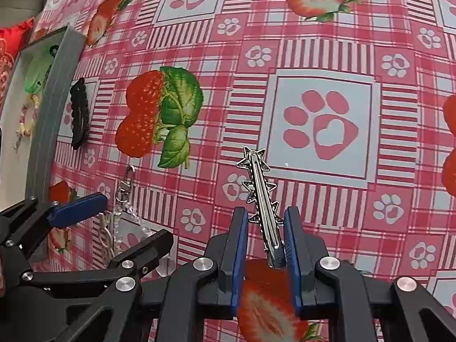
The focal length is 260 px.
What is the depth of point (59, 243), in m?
0.210
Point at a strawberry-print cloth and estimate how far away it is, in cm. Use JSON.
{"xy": [334, 65], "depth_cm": 16.1}
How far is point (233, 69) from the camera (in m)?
0.180
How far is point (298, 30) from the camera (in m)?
0.172
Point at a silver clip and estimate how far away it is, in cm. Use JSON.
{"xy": [267, 217], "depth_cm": 12.3}
